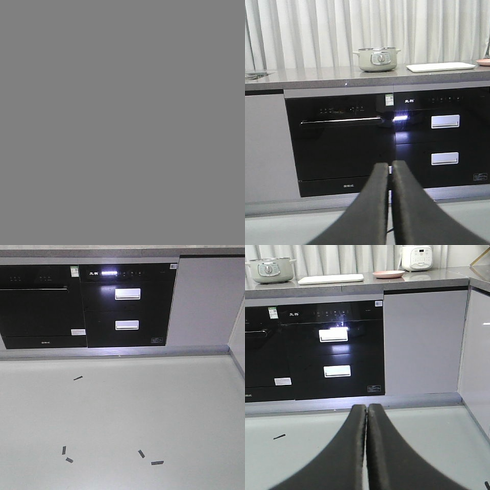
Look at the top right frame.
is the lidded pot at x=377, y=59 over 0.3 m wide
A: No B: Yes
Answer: A
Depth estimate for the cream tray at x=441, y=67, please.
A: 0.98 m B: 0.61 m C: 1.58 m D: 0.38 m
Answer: C
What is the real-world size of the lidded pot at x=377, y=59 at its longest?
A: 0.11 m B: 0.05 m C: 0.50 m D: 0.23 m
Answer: D
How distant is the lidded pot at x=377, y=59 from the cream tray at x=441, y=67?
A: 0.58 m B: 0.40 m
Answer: B
